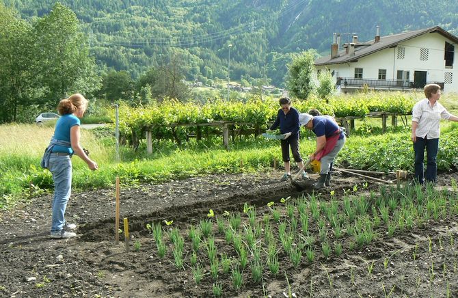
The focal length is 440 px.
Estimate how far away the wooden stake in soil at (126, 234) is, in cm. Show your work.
Opposite edges: (125, 217), (128, 251)
Real size ≈ 35.5 cm
Apparent size = √((128 − 125)² + (251 − 217)²) = 34 px
Depth = focal length × real size ÷ apparent size = 440 × 35.5 ÷ 34 = 459.4 cm
